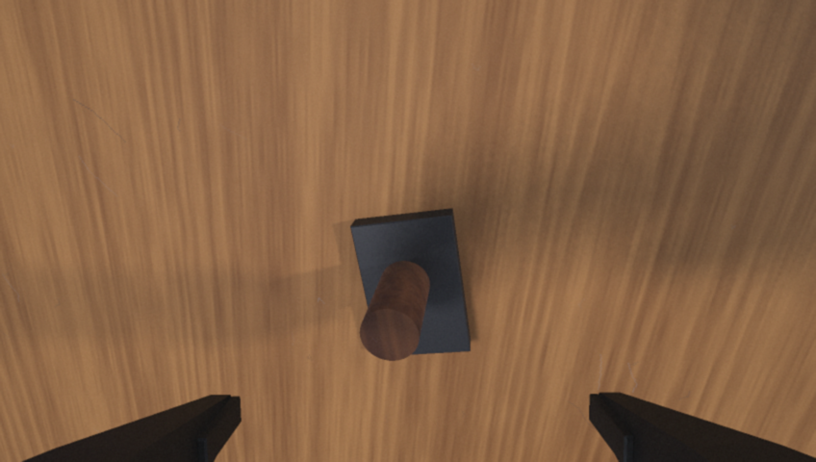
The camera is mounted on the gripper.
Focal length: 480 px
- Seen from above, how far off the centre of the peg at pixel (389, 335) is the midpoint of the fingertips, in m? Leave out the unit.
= 0.017
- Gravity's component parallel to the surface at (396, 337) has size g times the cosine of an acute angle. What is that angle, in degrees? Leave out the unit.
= 90
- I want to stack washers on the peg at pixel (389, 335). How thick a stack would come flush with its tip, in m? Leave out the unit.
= 0.042
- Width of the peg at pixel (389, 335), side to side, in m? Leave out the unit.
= 0.023
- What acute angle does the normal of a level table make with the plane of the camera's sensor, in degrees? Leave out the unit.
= 68
